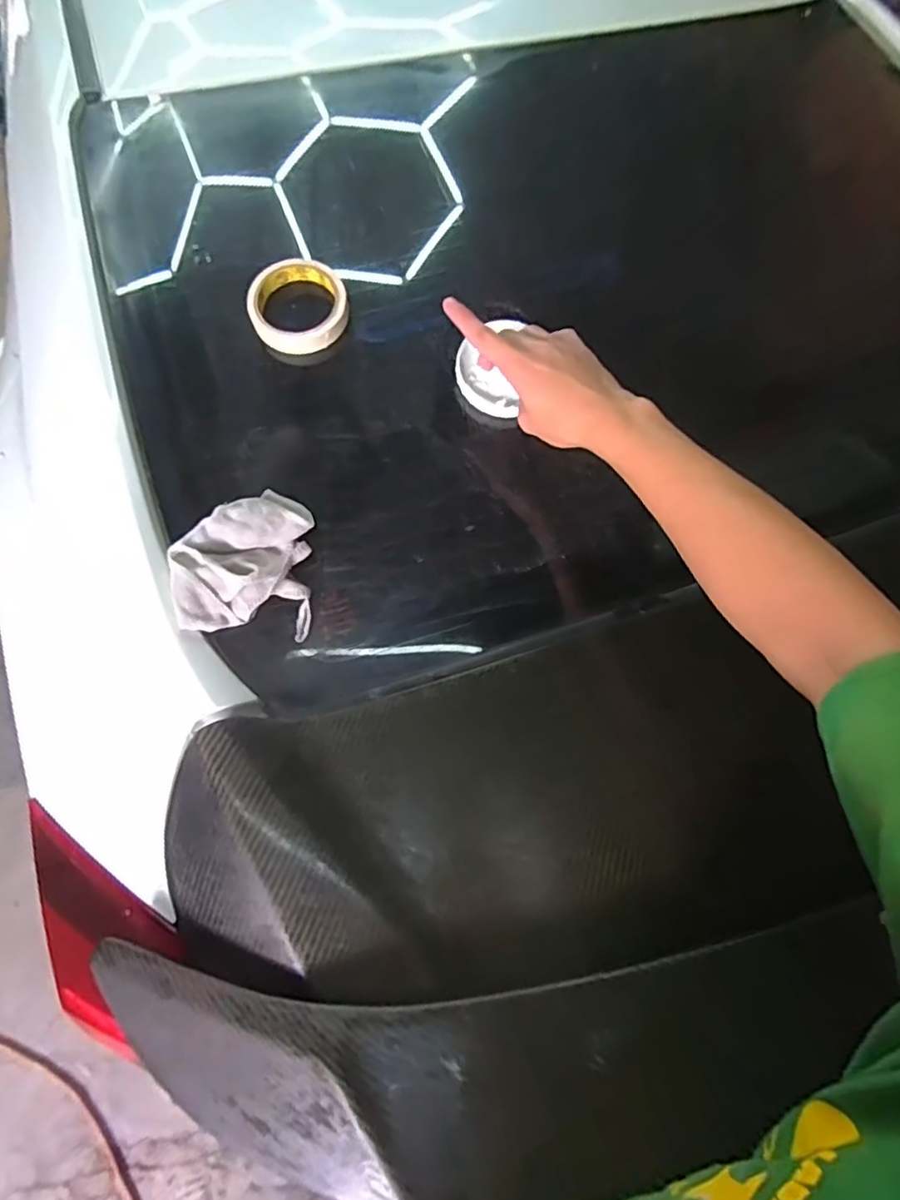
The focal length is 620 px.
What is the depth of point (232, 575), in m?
0.52
